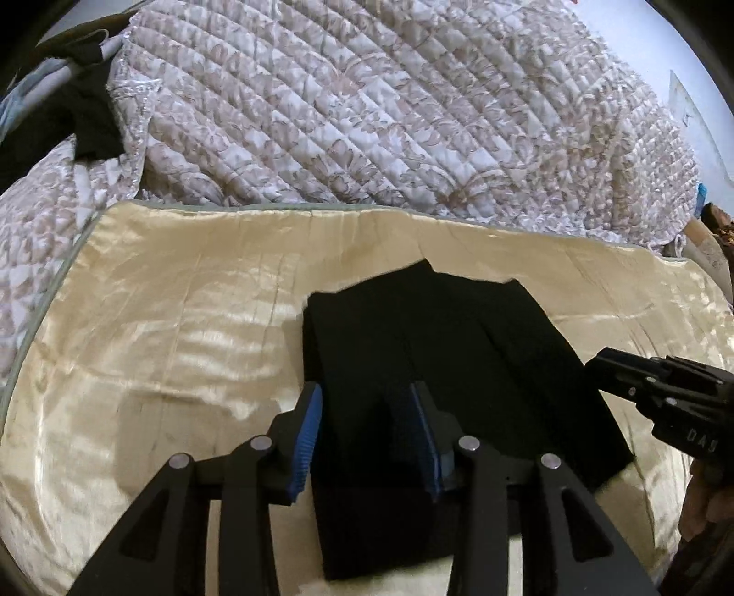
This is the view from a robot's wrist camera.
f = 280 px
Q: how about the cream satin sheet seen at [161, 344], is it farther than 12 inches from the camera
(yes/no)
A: No.
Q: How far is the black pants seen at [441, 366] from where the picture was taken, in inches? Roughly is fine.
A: The camera is 6 inches from the black pants seen at [441, 366].
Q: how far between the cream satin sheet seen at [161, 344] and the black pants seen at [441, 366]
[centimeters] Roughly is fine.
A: My estimate is 20 centimeters.
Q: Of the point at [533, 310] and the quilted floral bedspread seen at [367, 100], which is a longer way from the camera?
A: My answer is the quilted floral bedspread seen at [367, 100].
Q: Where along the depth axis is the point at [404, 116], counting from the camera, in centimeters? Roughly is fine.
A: I'd say 30 centimeters.
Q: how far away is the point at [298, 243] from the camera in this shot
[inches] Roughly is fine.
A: Its depth is about 11 inches.
